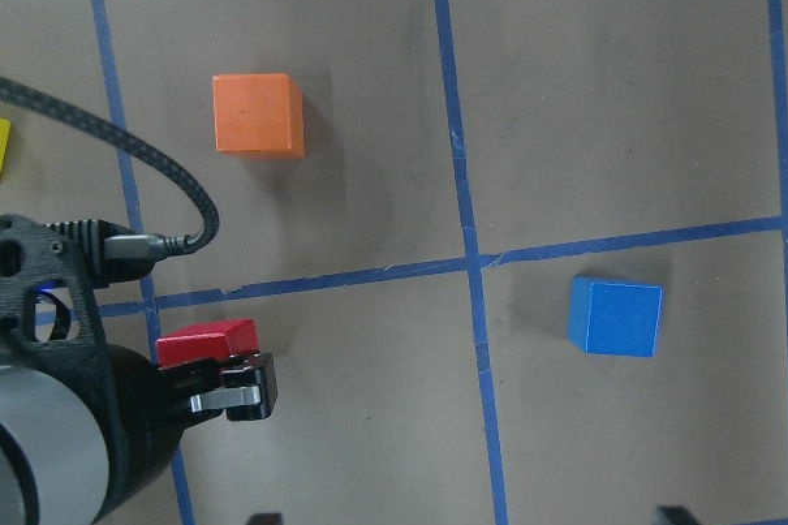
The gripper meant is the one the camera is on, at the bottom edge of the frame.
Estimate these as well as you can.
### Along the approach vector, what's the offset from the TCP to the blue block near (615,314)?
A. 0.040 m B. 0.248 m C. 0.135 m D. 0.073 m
B

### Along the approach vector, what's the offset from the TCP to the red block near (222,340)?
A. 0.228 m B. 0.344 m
A

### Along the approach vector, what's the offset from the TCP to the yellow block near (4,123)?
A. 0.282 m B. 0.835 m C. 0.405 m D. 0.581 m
A

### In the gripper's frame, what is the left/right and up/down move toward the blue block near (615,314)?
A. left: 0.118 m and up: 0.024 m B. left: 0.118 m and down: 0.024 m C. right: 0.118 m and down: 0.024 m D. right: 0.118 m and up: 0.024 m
D

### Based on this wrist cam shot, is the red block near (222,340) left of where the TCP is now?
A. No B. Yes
B

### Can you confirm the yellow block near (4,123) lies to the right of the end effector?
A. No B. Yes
A

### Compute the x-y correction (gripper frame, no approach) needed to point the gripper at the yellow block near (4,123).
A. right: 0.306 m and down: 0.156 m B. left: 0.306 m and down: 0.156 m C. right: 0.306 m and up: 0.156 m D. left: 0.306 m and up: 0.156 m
D

